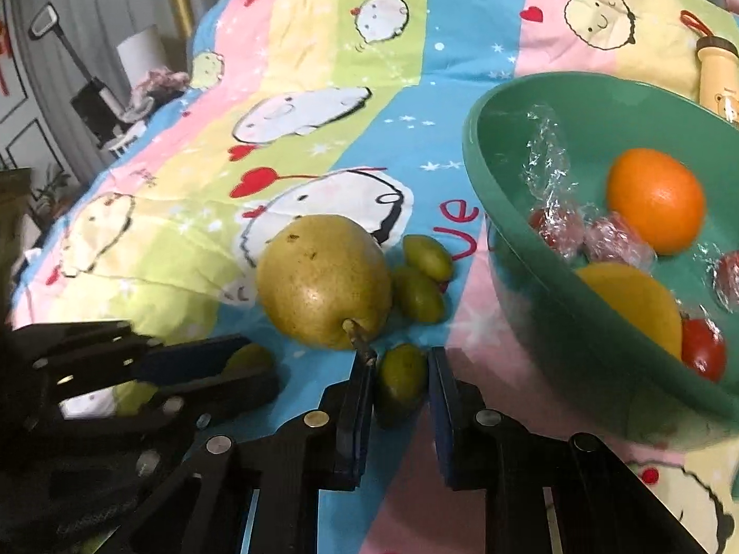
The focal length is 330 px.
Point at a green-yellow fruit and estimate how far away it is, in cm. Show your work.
Position in the image: (423, 251)
Edge pixels: (403, 240), (453, 271)
Size in pixels = sqrt((453 - 403)^2 + (271 - 240)^2) = 59 px
Actual size: about 2.9 cm
Distance from the camera = focal length * actual size / size in pixels = 330 * 2.9 / 59 = 16.2 cm
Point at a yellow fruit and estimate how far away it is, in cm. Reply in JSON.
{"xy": [631, 292], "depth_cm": 8.5}
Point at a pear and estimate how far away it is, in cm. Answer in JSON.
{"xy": [321, 275], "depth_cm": 10.5}
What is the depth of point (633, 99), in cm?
14.4
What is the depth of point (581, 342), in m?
0.07
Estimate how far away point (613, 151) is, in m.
0.16
